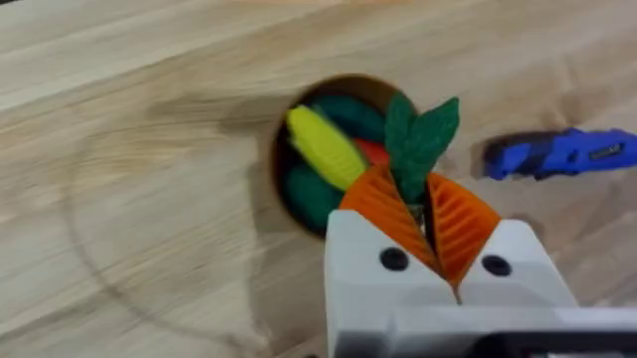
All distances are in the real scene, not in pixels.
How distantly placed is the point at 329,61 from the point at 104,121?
0.750 feet

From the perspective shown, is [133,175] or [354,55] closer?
[133,175]

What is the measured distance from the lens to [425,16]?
0.405 metres

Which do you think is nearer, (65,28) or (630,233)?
(65,28)

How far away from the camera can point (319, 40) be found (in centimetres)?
38.0

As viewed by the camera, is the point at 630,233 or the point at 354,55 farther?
the point at 630,233

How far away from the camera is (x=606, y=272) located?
46.4 cm

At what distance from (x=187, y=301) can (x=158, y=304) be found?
2.7 centimetres

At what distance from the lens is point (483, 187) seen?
0.424 meters

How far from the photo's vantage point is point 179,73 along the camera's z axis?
0.351 m

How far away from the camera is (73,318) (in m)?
0.334

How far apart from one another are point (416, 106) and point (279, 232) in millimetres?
205

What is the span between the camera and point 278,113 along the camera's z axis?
0.372m

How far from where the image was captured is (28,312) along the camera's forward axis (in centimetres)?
32.6

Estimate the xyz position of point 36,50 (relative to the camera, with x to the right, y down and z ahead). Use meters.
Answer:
(-0.251, -0.119, 0.325)

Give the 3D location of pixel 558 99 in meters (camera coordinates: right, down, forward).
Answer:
(0.298, -0.101, 0.444)

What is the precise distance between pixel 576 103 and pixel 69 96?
56.3 cm
